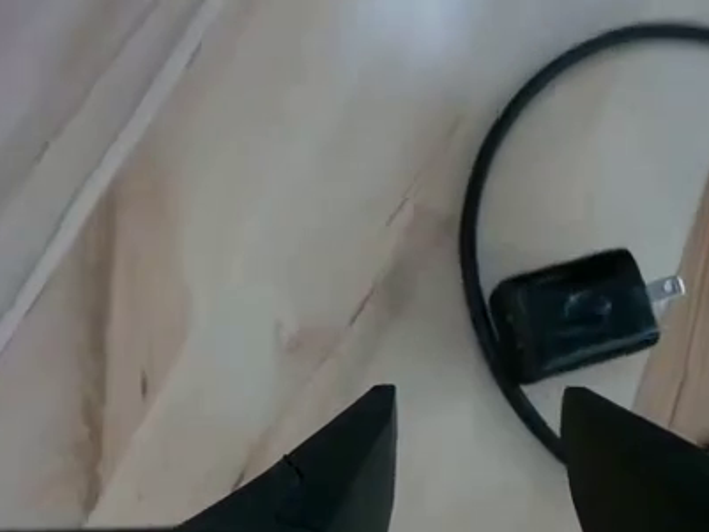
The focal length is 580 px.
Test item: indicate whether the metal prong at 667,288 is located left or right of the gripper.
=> Right, as far as I can tell.
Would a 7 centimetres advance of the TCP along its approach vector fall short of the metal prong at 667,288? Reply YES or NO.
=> YES
